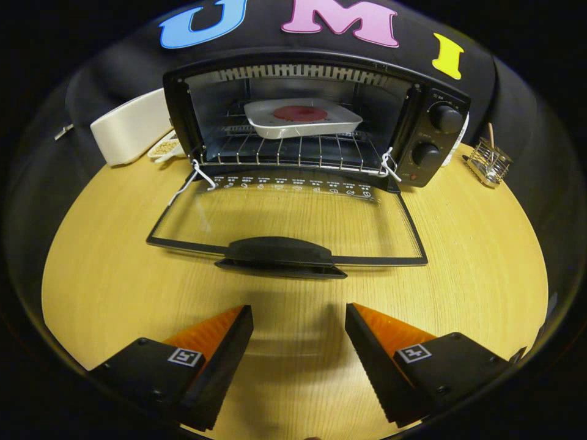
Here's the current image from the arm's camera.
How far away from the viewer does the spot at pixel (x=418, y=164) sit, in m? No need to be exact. 0.20 metres
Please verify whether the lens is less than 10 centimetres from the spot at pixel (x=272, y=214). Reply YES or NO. NO
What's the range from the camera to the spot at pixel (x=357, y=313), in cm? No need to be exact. 12 centimetres
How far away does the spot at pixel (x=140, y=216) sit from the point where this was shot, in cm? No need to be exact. 23 centimetres
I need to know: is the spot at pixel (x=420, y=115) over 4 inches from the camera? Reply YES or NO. YES
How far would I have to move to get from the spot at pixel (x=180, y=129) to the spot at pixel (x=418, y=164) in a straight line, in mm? 283 millimetres
